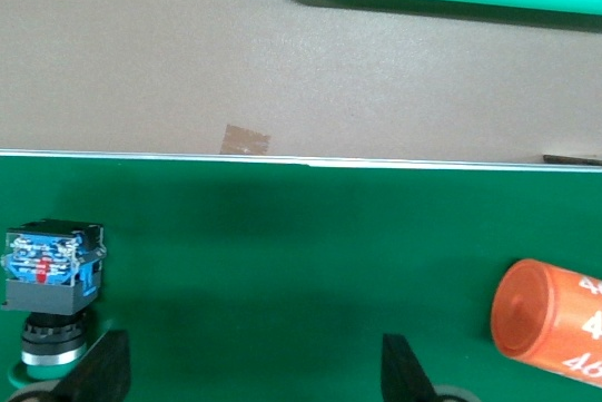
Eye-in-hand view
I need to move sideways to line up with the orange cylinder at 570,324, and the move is 12.7 centimetres to the right.
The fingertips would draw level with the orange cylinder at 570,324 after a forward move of 1.1 centimetres.
